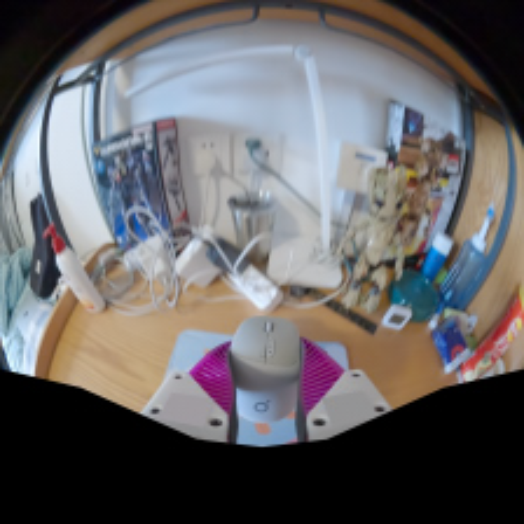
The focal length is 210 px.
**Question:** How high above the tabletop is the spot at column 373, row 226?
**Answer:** 12.7cm.

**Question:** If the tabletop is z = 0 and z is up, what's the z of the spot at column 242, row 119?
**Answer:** 27.5cm.

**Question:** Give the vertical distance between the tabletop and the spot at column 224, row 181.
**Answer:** 14.9cm.

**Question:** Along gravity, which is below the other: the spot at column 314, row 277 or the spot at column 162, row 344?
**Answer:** The spot at column 162, row 344.

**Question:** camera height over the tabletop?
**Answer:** 27.9cm.

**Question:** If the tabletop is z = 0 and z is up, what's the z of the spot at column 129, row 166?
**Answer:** 22.1cm.

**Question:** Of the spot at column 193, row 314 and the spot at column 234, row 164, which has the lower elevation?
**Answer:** The spot at column 193, row 314.

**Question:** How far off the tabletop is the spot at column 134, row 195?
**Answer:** 15.8cm.

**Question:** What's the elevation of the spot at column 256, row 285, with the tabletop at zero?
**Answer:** 4.3cm.

